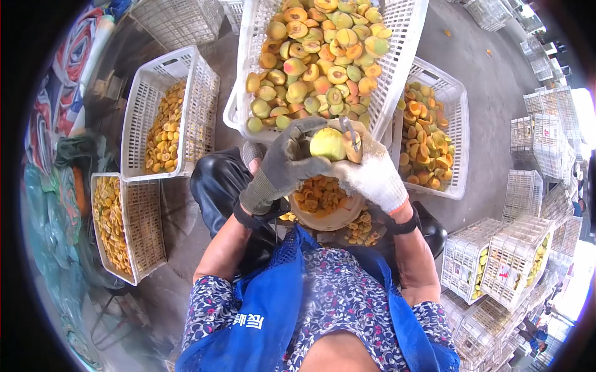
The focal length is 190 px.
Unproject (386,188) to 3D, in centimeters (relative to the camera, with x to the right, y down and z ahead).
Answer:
(10.4, -0.5, 25.1)

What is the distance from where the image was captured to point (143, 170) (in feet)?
2.01

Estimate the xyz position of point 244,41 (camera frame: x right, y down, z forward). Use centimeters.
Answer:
(-13.9, -31.0, 28.3)

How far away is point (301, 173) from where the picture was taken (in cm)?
25.6

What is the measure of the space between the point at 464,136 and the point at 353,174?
66.4cm

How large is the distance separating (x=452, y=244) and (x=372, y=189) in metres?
0.92

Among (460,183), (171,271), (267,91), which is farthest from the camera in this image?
(171,271)

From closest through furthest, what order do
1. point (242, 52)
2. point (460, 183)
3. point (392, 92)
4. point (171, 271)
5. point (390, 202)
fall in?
1. point (390, 202)
2. point (242, 52)
3. point (392, 92)
4. point (460, 183)
5. point (171, 271)

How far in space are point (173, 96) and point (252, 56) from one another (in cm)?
67.0

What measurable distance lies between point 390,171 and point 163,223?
1.04m

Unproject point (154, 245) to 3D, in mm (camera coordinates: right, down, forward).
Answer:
(-798, 271, 698)

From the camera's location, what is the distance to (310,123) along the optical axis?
0.25 meters

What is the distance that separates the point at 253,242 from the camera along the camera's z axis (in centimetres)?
38.8

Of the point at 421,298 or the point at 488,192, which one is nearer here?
the point at 421,298

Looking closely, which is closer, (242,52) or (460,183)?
(242,52)

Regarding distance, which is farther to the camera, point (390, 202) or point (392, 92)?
point (392, 92)

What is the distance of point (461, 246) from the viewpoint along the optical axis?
727 millimetres

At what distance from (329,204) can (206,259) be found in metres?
0.54

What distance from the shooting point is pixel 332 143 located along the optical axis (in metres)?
0.25

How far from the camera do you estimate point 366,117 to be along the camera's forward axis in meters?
0.51

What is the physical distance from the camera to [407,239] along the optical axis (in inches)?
11.17

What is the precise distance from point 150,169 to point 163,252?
1.480ft

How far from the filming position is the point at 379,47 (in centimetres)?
35.0
